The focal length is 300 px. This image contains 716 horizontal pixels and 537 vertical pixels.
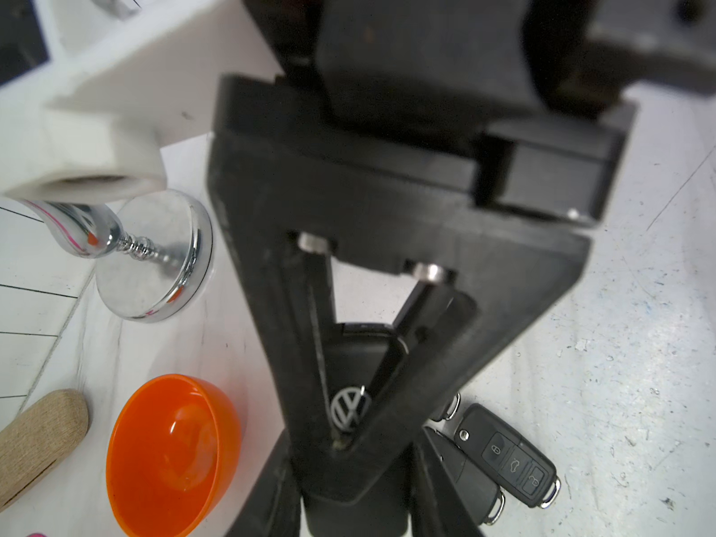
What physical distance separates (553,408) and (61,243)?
0.427 metres

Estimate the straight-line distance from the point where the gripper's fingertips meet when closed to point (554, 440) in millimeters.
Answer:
191

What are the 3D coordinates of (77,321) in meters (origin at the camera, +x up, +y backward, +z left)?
(-0.060, -0.349, 0.335)

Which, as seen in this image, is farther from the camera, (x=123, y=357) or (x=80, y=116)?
(x=123, y=357)

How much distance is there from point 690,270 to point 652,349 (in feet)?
0.194

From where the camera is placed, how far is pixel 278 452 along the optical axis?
0.266ft

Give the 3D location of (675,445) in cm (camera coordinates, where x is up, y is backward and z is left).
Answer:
(-10.6, -19.7, -20.2)

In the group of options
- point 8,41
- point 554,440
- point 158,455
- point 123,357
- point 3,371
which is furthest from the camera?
point 3,371

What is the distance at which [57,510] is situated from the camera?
11.77 inches

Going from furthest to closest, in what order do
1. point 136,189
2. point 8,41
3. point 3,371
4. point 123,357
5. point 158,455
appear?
point 3,371, point 123,357, point 158,455, point 136,189, point 8,41

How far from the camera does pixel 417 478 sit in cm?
7.7

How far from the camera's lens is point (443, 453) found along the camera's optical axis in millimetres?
213

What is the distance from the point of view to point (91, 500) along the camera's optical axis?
0.291m

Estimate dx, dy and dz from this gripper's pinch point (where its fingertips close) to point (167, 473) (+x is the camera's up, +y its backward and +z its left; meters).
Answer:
(-0.111, -0.154, 0.159)

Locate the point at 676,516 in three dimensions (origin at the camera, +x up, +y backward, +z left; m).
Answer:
(-0.143, -0.189, -0.196)

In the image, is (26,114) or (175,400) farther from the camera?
(175,400)

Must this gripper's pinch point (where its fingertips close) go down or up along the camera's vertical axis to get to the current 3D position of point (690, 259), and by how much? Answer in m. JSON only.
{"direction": "up", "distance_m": 0.056}

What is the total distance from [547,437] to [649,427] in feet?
0.202

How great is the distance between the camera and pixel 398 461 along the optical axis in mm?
82

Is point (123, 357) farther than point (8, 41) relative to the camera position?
Yes

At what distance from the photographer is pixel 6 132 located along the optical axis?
6.2cm

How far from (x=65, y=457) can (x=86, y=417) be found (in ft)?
0.142

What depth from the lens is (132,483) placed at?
9.24 inches

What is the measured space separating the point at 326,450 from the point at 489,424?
180 millimetres

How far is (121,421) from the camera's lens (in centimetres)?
24.6

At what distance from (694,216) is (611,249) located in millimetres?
57

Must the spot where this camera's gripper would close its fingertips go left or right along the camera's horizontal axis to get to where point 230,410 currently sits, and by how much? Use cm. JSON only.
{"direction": "left", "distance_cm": 10.1}
